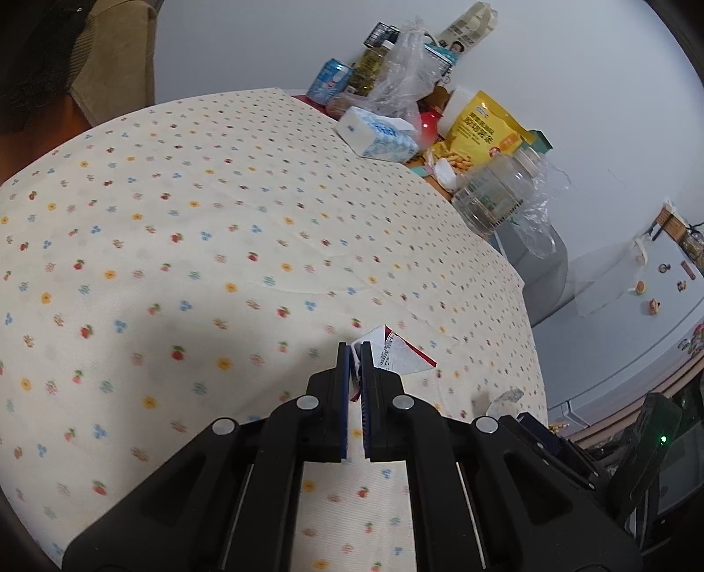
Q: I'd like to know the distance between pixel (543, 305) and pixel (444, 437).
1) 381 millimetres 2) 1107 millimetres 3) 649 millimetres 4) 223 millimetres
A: 2)
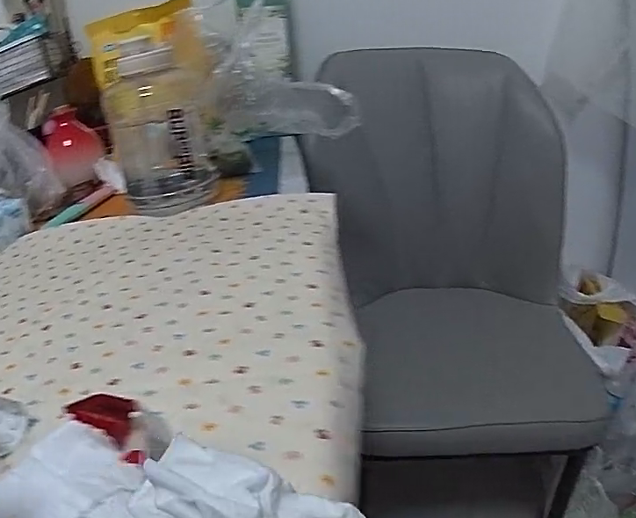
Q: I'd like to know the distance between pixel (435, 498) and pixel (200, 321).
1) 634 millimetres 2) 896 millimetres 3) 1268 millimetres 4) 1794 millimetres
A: 2)
